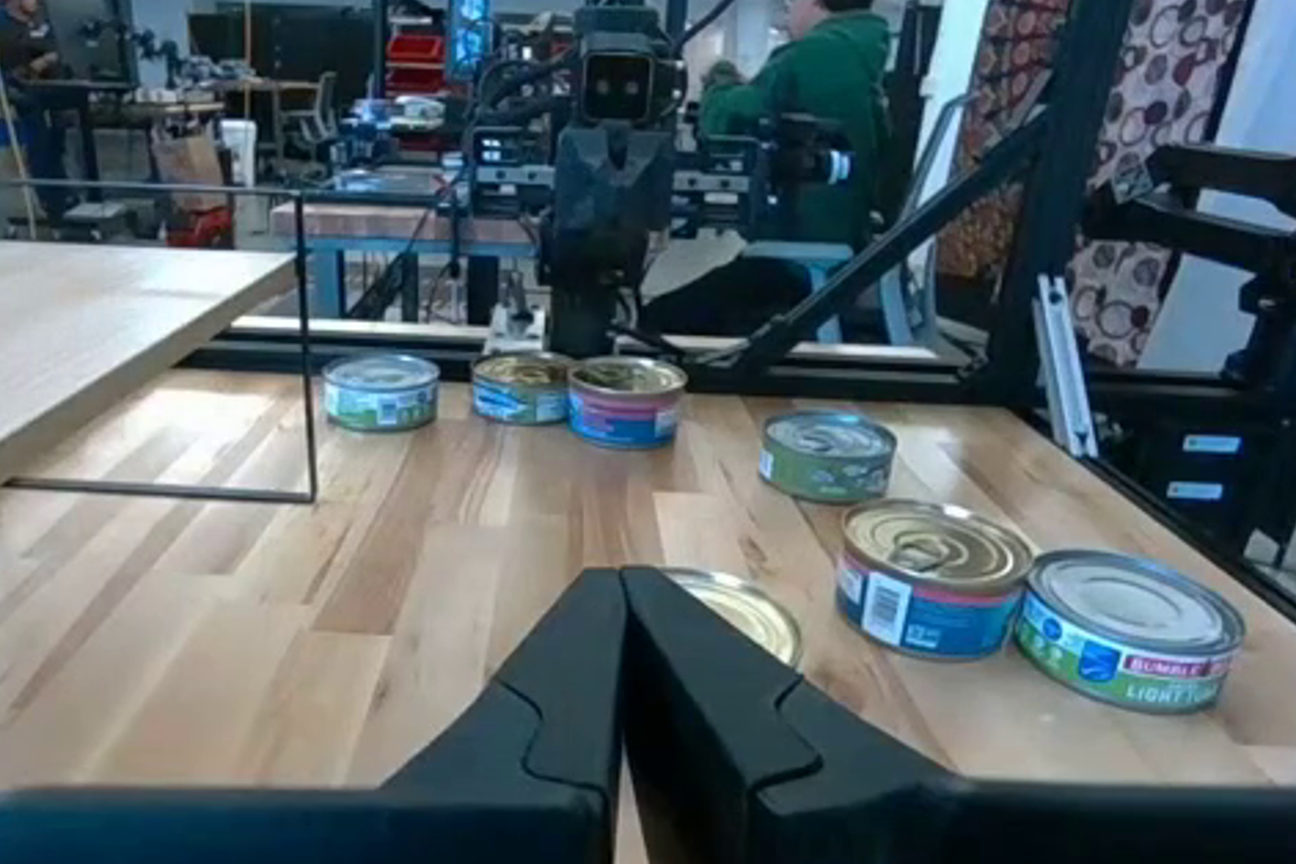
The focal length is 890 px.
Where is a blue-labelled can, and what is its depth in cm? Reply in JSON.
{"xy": [628, 389], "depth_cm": 65.5}
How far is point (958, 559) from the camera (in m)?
0.41
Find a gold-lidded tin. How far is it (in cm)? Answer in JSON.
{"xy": [934, 562], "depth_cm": 40.8}
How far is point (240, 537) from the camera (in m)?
0.49
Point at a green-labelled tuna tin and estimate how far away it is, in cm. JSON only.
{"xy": [1129, 631], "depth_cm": 37.6}
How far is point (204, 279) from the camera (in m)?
0.42
